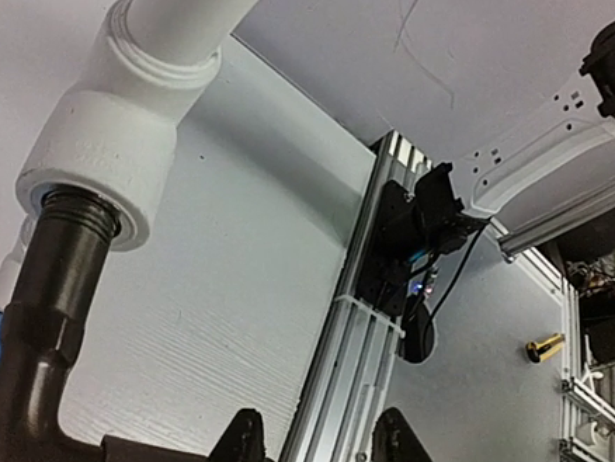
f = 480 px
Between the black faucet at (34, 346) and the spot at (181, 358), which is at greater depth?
The spot at (181, 358)
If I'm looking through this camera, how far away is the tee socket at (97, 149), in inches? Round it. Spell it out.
Four inches
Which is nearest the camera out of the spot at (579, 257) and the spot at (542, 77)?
The spot at (542, 77)
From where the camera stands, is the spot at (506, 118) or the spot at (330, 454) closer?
The spot at (330, 454)
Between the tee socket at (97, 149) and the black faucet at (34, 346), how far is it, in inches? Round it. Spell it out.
Two inches
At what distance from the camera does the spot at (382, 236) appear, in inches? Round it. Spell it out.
Twenty-four inches
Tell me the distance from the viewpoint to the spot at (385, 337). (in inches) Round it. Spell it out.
Twenty-two inches
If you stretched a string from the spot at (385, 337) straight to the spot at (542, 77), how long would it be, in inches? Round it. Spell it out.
Sixteen inches
